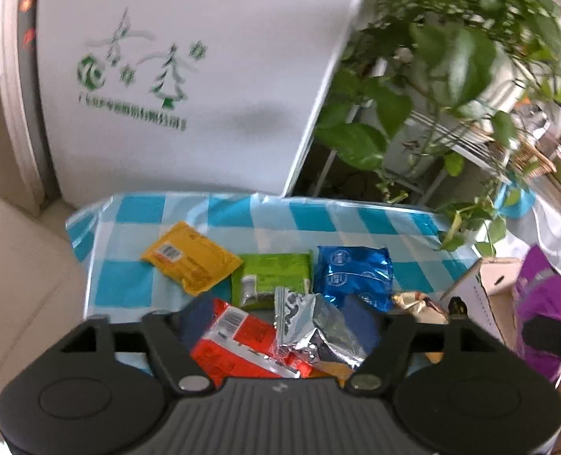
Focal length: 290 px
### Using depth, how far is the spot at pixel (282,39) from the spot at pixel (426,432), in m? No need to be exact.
0.32 m

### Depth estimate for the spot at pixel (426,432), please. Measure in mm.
41 mm

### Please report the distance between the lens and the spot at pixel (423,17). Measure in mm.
295 mm

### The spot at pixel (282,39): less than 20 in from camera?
yep

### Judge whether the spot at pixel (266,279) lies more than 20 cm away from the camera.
yep

